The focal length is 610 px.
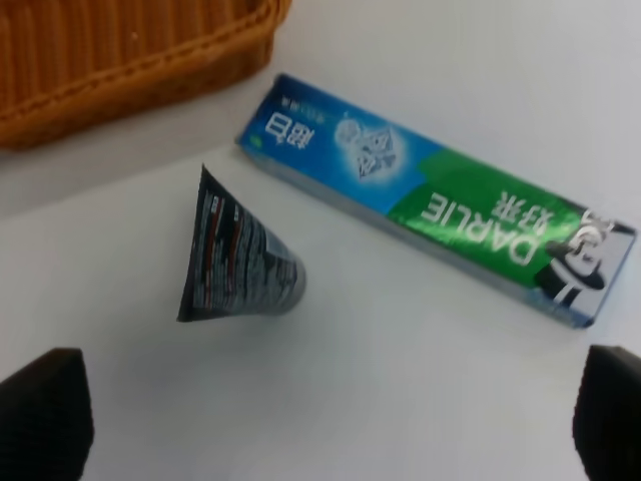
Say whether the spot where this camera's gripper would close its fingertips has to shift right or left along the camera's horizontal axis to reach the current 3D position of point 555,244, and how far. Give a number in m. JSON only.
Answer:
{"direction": "right", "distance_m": 0.124}

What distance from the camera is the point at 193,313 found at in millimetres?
291

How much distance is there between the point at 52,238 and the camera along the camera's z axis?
0.452 metres

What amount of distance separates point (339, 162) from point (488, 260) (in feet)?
0.348

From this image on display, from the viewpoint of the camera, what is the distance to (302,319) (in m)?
0.398

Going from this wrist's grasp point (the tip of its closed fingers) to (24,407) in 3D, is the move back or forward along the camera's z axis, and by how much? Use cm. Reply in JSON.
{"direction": "back", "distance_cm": 2.5}

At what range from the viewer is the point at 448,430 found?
0.364 metres

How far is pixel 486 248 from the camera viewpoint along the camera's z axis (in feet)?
1.125

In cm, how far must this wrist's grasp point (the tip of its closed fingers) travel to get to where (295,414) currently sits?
27.8

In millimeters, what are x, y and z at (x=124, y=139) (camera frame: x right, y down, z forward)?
(-148, -75, 459)

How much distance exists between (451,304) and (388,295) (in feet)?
0.130

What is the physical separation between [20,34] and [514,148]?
0.390m

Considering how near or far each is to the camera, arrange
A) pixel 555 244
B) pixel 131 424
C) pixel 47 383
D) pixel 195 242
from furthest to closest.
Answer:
pixel 131 424 → pixel 555 244 → pixel 195 242 → pixel 47 383

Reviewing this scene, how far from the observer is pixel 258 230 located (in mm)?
341

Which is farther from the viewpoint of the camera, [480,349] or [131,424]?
[131,424]

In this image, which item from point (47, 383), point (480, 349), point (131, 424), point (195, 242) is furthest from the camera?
point (131, 424)

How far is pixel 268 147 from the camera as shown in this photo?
387 millimetres

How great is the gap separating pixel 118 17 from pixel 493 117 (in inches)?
11.41

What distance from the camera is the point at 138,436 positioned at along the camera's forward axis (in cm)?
40.5

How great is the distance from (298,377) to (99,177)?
212 mm

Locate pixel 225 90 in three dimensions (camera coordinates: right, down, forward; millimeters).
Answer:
(-71, -110, 450)

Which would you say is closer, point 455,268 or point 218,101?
point 455,268

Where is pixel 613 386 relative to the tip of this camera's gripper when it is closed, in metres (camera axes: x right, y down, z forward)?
(0.048, -0.004, -0.012)

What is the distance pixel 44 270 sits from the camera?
44.7 cm

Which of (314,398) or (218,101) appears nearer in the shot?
(314,398)

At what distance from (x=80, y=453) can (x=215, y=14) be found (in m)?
0.394

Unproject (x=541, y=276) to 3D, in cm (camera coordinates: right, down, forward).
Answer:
(11.8, 1.9, 33.3)
